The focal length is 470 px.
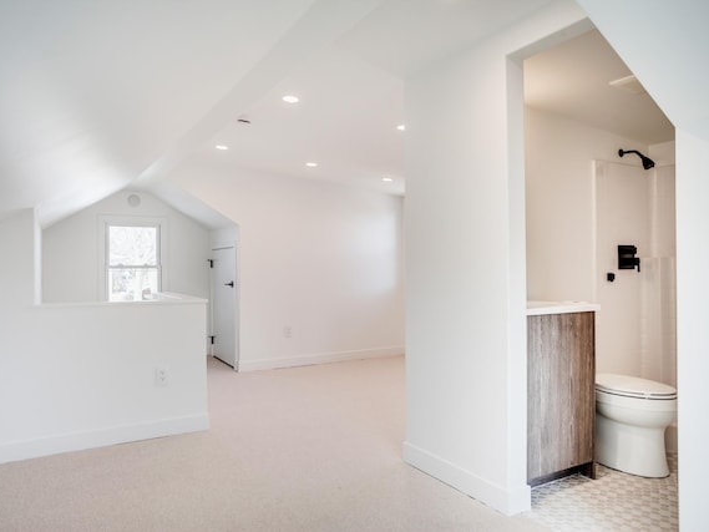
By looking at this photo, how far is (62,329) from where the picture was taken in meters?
3.07

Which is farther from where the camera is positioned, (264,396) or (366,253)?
(366,253)

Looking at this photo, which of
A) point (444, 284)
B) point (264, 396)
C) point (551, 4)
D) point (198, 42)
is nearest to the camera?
point (198, 42)

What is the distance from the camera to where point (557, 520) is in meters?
2.16

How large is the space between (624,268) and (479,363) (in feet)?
5.83

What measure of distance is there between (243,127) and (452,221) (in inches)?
85.3

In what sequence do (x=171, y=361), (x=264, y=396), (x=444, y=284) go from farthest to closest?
(x=264, y=396)
(x=171, y=361)
(x=444, y=284)

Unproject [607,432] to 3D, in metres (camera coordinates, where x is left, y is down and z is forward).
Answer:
(-1.50, 0.99, 2.81)

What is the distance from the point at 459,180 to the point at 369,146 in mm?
2012

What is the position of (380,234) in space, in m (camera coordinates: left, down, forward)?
(-0.37, -0.44, 6.63)

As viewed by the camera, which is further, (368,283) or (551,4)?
(368,283)

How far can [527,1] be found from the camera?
6.69ft

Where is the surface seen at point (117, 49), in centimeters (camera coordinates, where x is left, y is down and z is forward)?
(49, -45, 97)

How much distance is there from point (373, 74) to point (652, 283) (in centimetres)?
261

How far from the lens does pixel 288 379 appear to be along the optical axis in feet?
16.7

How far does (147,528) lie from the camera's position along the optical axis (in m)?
2.08

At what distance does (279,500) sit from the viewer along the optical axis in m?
2.35

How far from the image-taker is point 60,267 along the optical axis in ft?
17.9

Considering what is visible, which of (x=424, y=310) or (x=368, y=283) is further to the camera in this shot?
(x=368, y=283)

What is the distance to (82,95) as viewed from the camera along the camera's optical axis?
1.24 meters

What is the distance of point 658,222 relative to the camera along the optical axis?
3627 millimetres

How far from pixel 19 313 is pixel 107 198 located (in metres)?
3.05

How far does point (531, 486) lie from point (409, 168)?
1886mm
